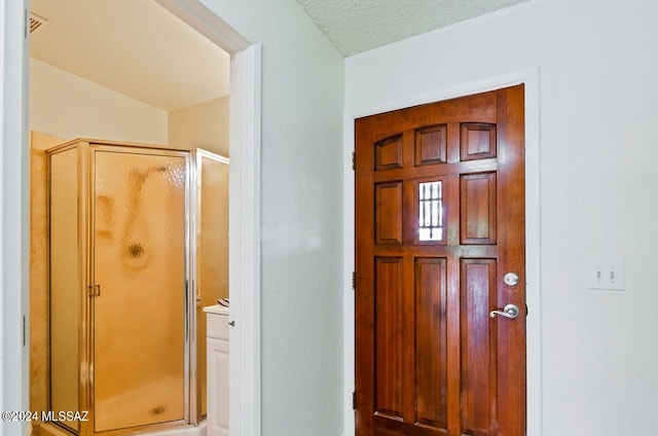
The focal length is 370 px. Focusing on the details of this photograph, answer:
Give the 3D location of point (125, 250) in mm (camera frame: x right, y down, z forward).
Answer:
(-1314, 210, 2412)

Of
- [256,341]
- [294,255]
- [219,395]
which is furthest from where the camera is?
[219,395]

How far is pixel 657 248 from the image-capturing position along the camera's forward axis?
1.45 metres

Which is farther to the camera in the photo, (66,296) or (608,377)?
(66,296)

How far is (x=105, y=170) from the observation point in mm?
2363

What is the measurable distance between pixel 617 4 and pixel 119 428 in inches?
135

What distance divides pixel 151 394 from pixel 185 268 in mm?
838

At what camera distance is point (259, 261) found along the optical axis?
4.82ft

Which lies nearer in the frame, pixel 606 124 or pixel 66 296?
pixel 606 124

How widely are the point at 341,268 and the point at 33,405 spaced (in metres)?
2.14

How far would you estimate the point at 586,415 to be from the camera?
1.56m

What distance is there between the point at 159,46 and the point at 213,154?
30.4 inches

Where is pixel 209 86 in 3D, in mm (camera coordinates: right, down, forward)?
(-940, -1029, 2926)

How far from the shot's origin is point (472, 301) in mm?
1826

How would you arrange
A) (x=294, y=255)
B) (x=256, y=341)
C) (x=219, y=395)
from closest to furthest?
(x=256, y=341) → (x=294, y=255) → (x=219, y=395)

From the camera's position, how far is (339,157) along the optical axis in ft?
7.23

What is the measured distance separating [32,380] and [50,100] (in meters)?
1.88

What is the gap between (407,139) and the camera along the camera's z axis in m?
2.04

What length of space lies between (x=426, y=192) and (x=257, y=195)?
3.11ft

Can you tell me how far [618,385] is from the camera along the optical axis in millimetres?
1502

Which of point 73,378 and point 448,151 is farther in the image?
point 73,378

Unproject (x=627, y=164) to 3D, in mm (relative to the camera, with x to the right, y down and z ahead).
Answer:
(1209, -218, 1509)

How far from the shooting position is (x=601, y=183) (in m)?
1.55
